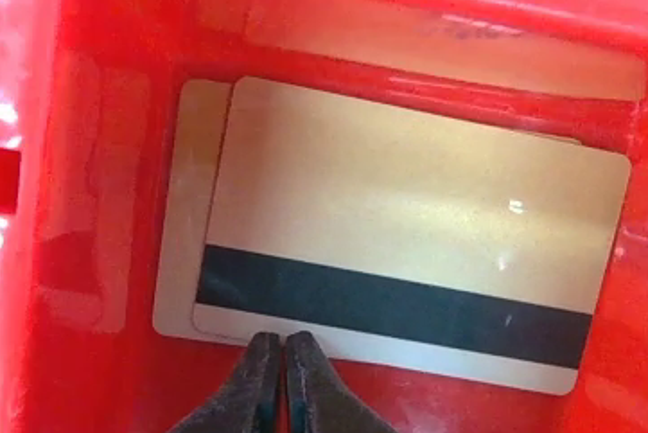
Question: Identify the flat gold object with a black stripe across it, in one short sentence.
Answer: It is a plastic card with a magnetic stripe.

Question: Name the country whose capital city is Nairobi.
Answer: Kenya

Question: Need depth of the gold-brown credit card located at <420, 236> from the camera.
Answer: 14.9 cm

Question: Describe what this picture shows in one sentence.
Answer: Two gold cards, one overlapping the other, lie in a red plastic bin with the dark tips of a gripper at the bottom edge.

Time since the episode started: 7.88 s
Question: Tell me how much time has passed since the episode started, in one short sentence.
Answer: 7.88 seconds have passed since the episode started.

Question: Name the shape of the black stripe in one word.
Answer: Rectangle

